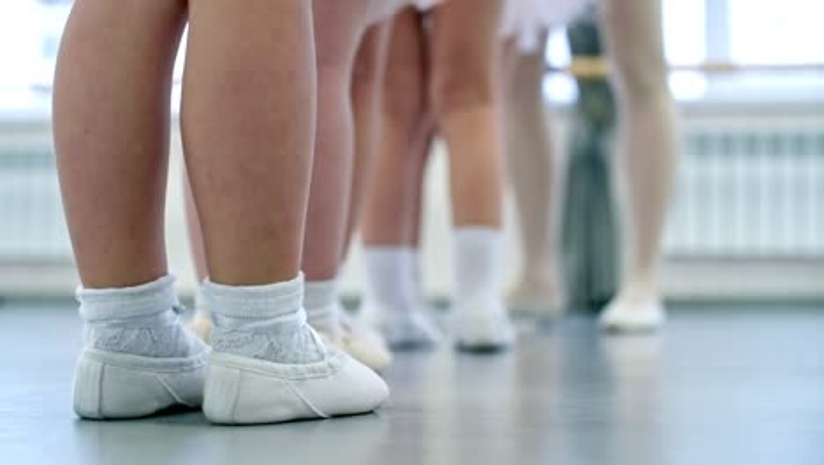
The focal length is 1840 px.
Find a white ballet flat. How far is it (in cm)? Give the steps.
Pixel: (289, 390)
Endpoints: (205, 393), (388, 388)
Apparent size = √((388 − 205)² + (393 − 388)²) = 183 px
Actual size ≈ 16.0 cm
Distance = focal length × actual size / apparent size = 1840 × 16.0 / 183 = 160.9 cm
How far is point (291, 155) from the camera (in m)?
1.57
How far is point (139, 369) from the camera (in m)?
1.66
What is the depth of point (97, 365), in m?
1.64
